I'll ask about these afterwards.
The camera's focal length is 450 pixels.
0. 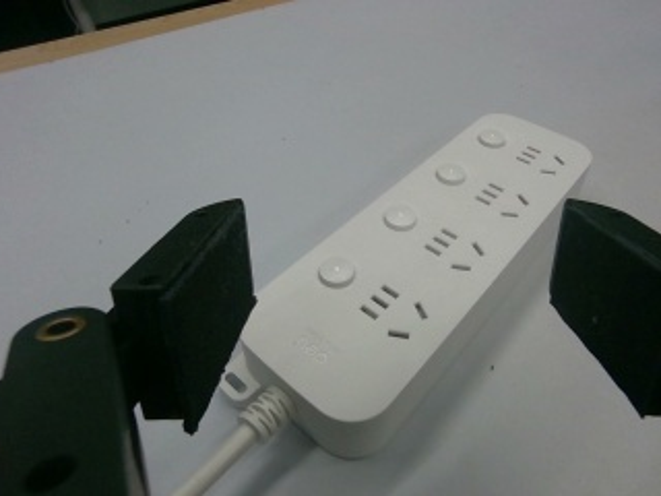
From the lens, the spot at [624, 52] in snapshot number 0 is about 39 centimetres away.
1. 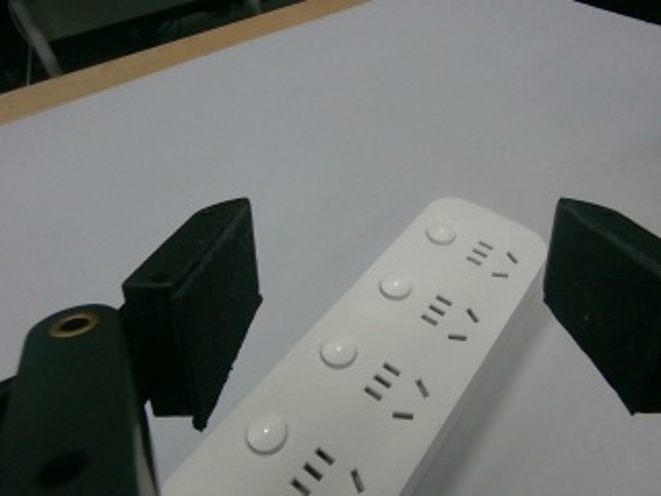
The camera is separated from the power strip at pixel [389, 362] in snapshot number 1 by 18 centimetres.
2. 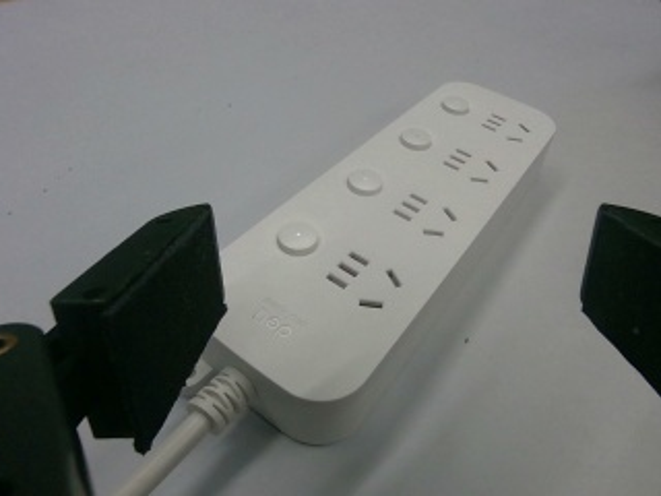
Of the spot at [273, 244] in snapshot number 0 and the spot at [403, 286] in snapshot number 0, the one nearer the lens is the spot at [403, 286] in snapshot number 0.
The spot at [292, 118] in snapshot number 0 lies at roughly 33 centimetres from the camera.
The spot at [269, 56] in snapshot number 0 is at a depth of 40 centimetres.
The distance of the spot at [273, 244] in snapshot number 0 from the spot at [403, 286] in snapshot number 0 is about 9 centimetres.
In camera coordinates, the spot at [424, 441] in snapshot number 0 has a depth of 16 centimetres.
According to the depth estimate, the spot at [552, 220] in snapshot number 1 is 27 centimetres from the camera.
